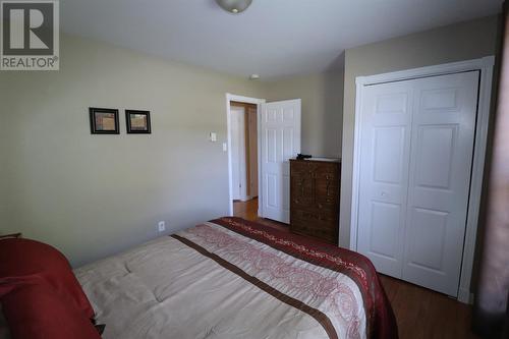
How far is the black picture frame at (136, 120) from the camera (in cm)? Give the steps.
Edge pixels: (125, 121), (150, 121)
Actual size ≈ 27.2 cm
Size in the image = 150 - 125 = 25 px
Focal length ≈ 230 px
Depth = focal length × actual size / size in the image = 230 × 27.2 / 25 = 250.2 cm
